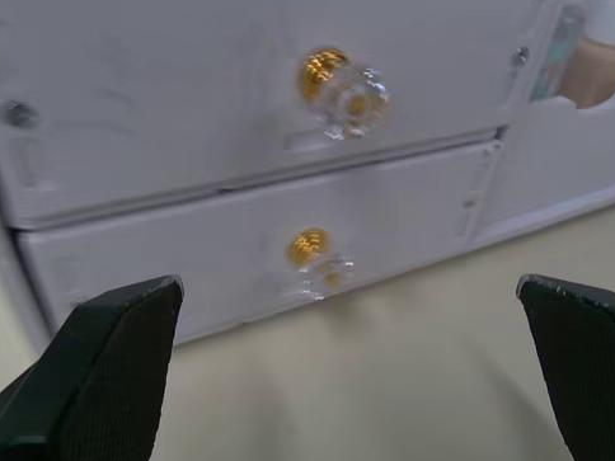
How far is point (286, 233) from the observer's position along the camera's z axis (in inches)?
5.91

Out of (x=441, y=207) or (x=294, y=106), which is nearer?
(x=294, y=106)

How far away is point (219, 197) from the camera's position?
0.13 metres

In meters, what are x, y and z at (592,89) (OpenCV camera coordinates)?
(0.126, -0.062, 0.223)

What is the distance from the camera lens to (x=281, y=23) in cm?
11.4

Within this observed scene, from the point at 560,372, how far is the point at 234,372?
10.1 cm

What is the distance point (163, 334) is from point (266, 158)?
0.192 ft

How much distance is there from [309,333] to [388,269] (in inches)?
1.46

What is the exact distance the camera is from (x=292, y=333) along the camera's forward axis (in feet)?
0.57

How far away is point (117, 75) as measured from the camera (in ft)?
0.34

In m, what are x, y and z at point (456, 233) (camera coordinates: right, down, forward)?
(0.057, 0.001, 0.192)

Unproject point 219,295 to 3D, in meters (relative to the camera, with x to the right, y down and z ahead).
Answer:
(-0.027, 0.020, 0.151)

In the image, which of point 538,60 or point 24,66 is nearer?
point 24,66

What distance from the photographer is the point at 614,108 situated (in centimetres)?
21.1

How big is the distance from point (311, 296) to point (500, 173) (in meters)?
0.08

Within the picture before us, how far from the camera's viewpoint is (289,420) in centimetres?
14.4

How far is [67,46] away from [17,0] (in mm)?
11

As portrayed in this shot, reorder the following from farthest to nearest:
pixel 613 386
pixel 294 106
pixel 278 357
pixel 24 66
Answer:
pixel 278 357, pixel 294 106, pixel 24 66, pixel 613 386

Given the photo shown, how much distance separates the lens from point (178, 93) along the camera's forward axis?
11.2 centimetres

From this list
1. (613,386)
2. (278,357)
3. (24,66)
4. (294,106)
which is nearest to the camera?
(613,386)

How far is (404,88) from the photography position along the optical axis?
14.0 centimetres

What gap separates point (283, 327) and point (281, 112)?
80 mm
